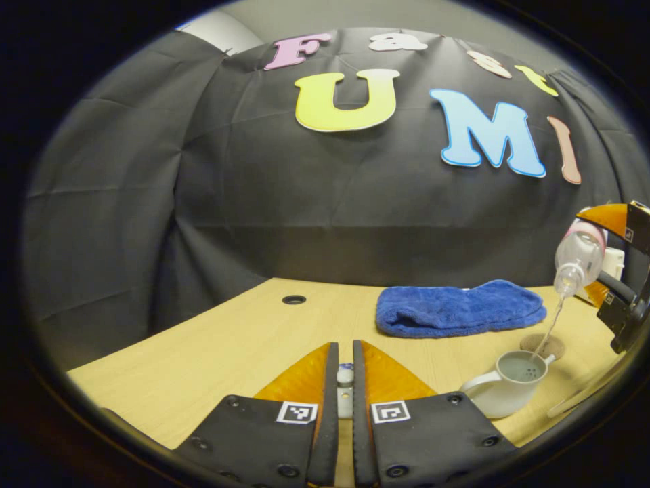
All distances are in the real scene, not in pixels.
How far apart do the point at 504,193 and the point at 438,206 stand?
228 millimetres

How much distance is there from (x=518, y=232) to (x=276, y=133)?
0.813m

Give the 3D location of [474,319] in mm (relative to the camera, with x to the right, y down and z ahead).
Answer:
(265, 154, 299)

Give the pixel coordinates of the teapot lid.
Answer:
(345, 379)

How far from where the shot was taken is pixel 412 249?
55.8cm

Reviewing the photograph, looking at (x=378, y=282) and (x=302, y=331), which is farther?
(x=378, y=282)

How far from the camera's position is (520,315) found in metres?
0.265

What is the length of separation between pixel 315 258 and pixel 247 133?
51.9cm

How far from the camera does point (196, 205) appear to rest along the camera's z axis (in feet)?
2.135

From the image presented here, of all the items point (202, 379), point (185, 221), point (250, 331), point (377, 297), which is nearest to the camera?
point (202, 379)

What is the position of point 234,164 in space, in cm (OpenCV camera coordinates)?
(-29.6, -29.0, 61.6)

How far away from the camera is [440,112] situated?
1.563 ft

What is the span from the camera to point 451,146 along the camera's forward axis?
1.588 ft

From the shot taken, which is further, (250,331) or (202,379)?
(250,331)

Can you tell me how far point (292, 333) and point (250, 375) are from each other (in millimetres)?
132

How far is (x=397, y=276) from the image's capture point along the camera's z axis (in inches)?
22.95

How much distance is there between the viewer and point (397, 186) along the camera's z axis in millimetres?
545

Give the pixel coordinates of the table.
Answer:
(235,346)

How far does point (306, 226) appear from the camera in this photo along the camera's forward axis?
24.35 inches
